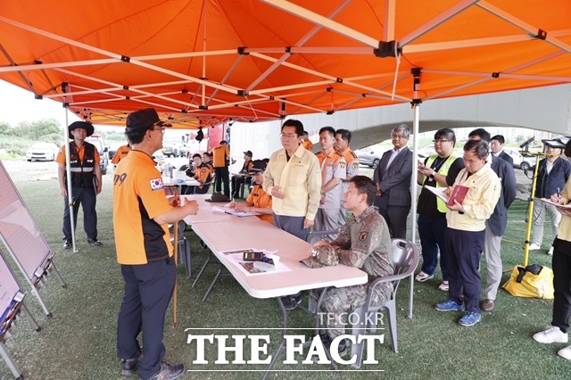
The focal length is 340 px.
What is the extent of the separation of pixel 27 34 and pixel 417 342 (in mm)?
3676

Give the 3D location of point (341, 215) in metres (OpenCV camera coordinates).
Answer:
(0.71, 0.32, 4.36)

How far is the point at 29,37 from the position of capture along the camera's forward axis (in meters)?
2.63

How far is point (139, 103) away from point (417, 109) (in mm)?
4259

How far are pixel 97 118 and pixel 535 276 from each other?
30.2ft

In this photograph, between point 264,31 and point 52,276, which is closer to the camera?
point 264,31

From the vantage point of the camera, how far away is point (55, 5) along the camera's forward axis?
7.52 ft

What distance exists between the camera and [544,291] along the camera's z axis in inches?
125

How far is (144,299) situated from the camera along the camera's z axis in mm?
1867

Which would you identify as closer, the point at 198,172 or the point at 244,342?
the point at 244,342

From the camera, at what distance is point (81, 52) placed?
311cm

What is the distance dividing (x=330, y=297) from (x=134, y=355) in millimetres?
1231

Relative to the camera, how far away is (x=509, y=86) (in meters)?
2.94

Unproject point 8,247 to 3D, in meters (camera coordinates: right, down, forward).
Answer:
(-2.02, 0.42, 2.50)

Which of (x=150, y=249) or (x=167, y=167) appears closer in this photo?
(x=150, y=249)

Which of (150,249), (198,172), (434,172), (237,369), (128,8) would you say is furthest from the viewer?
(198,172)

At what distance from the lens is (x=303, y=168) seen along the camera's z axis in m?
2.86

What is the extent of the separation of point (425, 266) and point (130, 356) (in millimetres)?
2928

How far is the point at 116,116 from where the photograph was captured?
7.99m

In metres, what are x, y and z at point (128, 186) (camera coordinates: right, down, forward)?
(-0.79, -0.02, 1.72)

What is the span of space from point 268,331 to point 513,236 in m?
4.83

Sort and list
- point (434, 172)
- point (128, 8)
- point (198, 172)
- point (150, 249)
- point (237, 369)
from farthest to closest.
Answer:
point (198, 172) > point (434, 172) > point (128, 8) > point (237, 369) > point (150, 249)

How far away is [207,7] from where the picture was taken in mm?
2730
